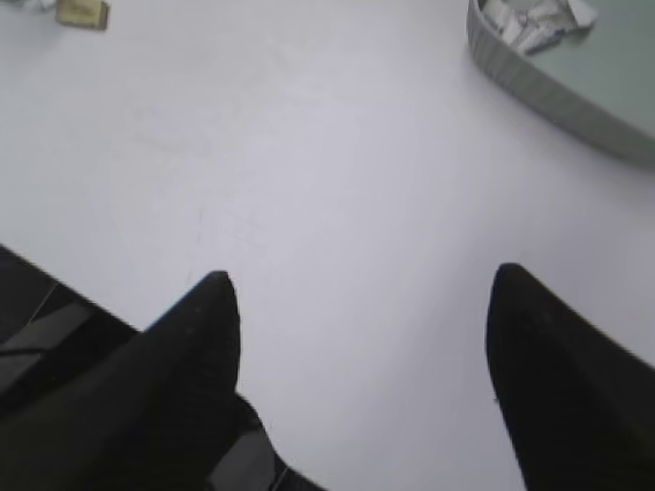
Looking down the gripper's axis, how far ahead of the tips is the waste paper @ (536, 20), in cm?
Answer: Around 32.8 centimetres forward.
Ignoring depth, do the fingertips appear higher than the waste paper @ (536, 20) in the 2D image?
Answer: No.
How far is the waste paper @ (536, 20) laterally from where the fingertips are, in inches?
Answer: From here, 5.2 inches to the right.
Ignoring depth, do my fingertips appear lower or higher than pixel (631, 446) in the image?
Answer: The fingertips are higher in the image.
